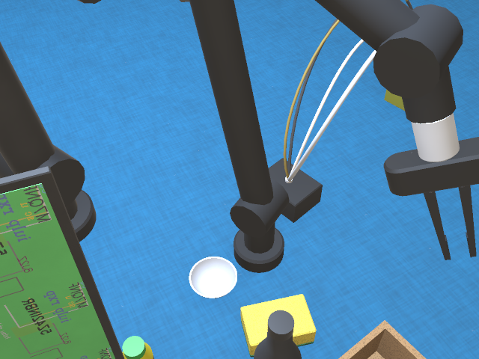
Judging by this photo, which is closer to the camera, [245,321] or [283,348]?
[283,348]

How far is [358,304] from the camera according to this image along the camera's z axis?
0.87 meters

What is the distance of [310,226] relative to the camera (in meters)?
0.98

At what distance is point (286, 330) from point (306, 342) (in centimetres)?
24.4

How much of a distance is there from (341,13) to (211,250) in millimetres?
533

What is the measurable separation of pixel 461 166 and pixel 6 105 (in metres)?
0.59

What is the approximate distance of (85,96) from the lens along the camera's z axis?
1256 mm

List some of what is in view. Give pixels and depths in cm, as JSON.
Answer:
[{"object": "bowl", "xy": [212, 277], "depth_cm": 90.7}]

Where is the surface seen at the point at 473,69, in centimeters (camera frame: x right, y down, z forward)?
(57.5, -26.9, 130.8)

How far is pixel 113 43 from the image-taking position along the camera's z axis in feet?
4.61

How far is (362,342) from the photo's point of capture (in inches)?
29.46

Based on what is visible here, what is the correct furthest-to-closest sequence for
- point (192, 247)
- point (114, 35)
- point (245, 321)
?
point (114, 35)
point (192, 247)
point (245, 321)

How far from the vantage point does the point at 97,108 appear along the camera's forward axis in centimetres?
122.3

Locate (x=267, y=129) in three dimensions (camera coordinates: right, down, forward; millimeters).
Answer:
(62, -111, 1169)

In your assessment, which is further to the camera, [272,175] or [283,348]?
[272,175]

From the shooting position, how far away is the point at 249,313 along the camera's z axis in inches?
32.21

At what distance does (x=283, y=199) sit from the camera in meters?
0.84

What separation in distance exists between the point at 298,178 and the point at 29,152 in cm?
47.0
